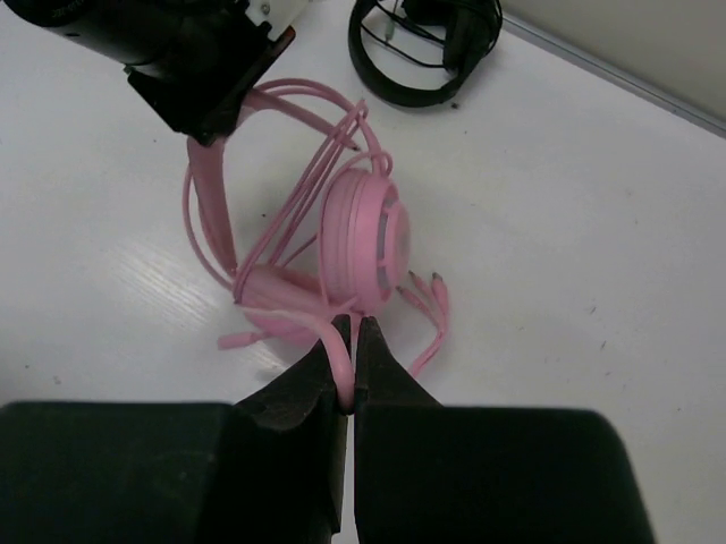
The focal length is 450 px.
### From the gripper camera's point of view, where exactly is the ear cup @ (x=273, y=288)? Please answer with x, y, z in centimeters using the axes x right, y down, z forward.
(-7.6, 1.5, 34.0)

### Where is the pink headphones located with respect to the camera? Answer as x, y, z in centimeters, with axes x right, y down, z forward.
(-0.8, -2.1, 29.7)

